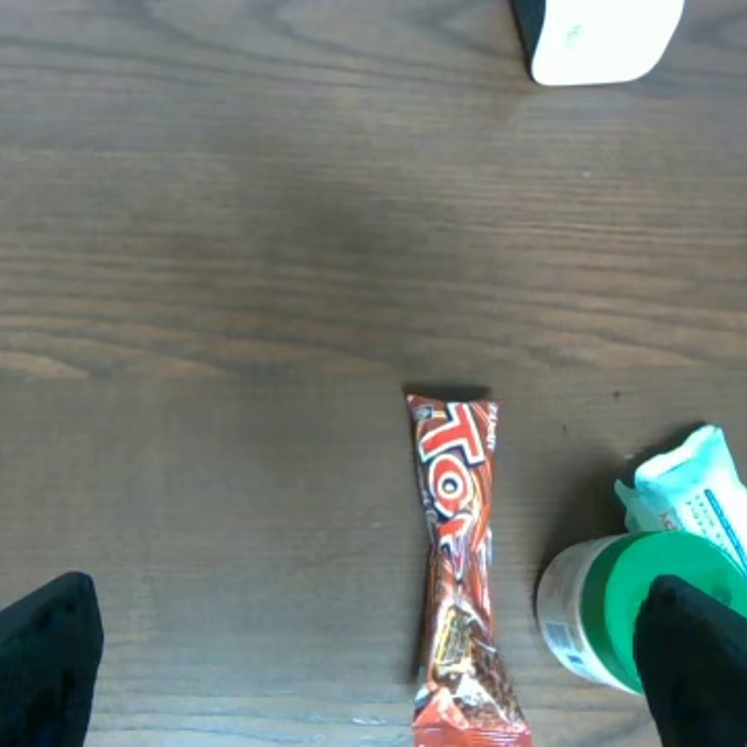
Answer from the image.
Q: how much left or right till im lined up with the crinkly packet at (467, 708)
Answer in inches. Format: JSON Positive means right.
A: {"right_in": 1.8}
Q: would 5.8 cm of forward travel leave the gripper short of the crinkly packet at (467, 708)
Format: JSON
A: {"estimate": true}
